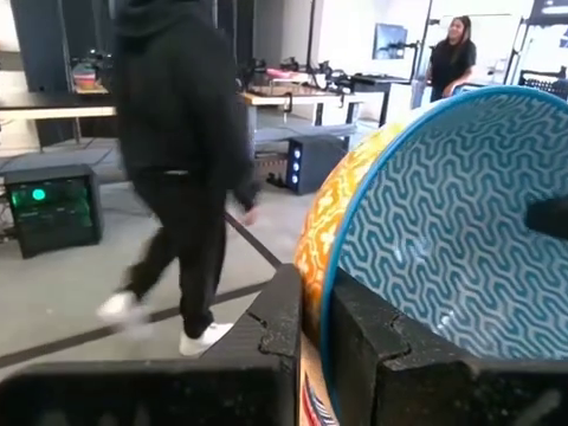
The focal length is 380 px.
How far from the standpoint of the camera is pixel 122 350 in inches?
69.81

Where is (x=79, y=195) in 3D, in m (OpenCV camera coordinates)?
(-1.411, -0.118, 2.602)

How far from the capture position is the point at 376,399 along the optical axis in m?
0.065

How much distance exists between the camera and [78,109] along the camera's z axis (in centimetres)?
246.8

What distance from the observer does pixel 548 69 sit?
10.257ft

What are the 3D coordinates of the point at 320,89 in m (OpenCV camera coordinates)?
(0.335, -1.163, 3.616)

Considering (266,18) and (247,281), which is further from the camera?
(266,18)

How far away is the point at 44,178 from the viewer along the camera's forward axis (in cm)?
246.3

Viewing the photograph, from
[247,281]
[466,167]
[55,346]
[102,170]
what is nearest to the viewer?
[466,167]

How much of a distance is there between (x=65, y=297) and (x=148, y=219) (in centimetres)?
115.2

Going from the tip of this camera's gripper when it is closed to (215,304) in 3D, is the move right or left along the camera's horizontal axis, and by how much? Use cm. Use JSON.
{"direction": "left", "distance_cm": 37.8}

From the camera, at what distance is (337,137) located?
3.638 metres

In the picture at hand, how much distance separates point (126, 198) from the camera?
3.599m

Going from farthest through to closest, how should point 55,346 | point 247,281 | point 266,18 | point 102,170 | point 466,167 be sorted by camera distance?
1. point 266,18
2. point 102,170
3. point 247,281
4. point 55,346
5. point 466,167

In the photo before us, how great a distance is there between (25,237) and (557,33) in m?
4.265

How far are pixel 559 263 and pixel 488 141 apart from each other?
0.197 feet

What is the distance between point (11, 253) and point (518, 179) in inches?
122.22

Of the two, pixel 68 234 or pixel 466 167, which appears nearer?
pixel 466 167

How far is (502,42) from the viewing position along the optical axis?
3.359 meters

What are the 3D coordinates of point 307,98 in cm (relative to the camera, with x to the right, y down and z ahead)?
(19.6, -99.0, 333.2)

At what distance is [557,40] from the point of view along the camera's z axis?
3083 mm

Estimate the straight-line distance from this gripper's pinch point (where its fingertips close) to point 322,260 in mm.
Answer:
16

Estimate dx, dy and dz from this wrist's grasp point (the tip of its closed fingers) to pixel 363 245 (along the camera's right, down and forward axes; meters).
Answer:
(0.019, -0.009, 0.023)

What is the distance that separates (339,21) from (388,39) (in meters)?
0.632

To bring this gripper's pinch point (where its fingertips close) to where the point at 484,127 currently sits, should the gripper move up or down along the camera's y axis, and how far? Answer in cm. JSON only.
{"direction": "up", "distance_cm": 5.0}

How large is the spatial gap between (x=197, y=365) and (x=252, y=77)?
3.820 metres

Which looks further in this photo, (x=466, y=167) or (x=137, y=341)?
(x=137, y=341)
